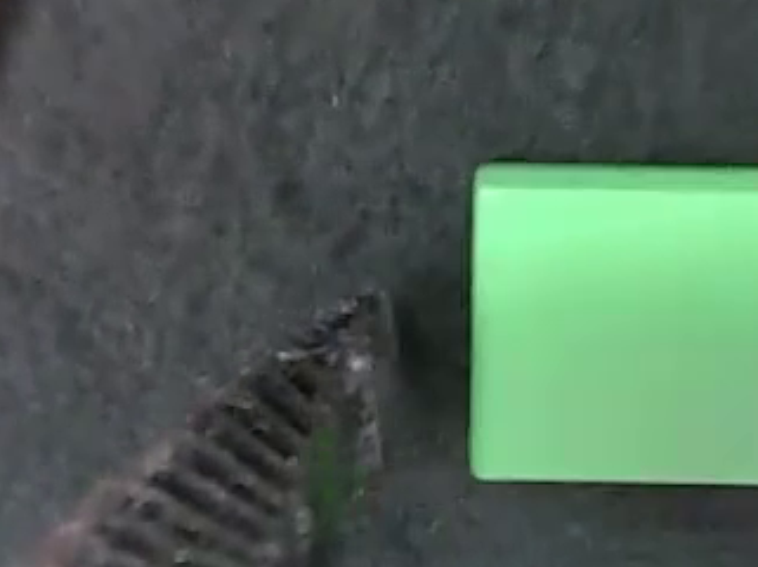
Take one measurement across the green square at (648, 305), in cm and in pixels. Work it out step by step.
True size ≈ 3.4 cm
Edge pixels: (645, 480), (651, 168)
Apparent size = √((651 − 645)² + (480 − 168)²) = 312 px
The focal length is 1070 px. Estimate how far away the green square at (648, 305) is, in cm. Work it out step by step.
Depth = focal length × true size / apparent size = 1070 × 3.4 / 312 = 11.7 cm
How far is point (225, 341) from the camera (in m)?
0.122
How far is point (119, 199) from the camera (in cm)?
11.6
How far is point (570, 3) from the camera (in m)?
0.109
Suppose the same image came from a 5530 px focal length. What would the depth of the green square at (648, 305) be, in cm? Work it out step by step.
Depth = focal length × true size / apparent size = 5530 × 3.4 / 312 = 60.3 cm
